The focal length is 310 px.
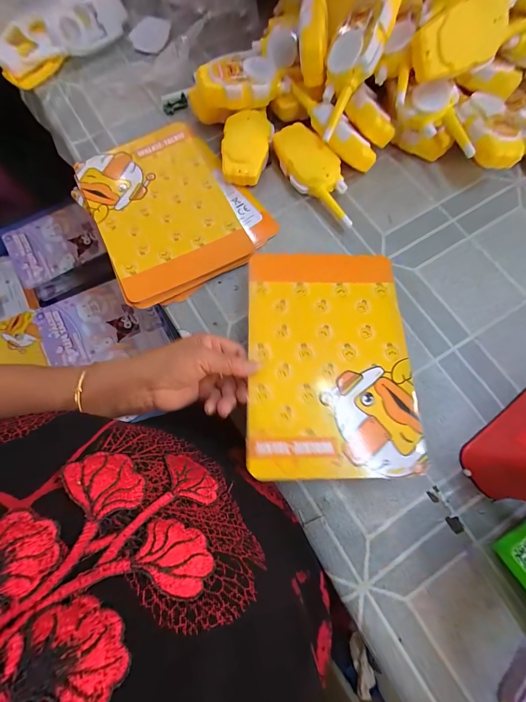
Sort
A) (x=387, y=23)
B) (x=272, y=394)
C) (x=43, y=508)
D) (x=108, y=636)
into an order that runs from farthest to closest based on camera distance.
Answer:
(x=387, y=23) → (x=272, y=394) → (x=43, y=508) → (x=108, y=636)

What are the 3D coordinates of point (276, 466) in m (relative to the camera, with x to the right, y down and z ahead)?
(0.013, 0.107, 0.285)

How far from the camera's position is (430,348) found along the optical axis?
0.37m

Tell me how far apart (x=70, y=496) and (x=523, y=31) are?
0.65m

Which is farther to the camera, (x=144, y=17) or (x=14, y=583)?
(x=144, y=17)

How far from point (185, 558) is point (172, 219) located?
385mm

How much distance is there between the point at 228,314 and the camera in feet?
1.26

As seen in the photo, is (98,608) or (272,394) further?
(272,394)

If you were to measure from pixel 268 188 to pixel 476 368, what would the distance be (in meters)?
0.36

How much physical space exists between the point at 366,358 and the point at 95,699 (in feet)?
0.98

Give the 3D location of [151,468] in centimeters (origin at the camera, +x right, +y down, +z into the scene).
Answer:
(-7.9, 8.3, 21.7)

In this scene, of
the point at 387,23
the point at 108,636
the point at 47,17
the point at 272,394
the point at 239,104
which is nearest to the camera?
the point at 108,636

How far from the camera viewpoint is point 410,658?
0.926ft

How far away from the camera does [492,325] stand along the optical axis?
1.224 ft

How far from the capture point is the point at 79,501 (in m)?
0.17

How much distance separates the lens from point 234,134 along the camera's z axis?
421 mm

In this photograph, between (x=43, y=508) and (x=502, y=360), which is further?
(x=502, y=360)

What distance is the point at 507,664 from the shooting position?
0.925 ft

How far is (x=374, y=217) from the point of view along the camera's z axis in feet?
1.37

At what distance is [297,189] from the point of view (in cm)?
42.1

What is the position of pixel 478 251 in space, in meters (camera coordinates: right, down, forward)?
(0.279, -0.129, 0.398)

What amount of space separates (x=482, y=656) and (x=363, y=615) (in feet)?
0.37

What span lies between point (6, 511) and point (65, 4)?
0.75 metres
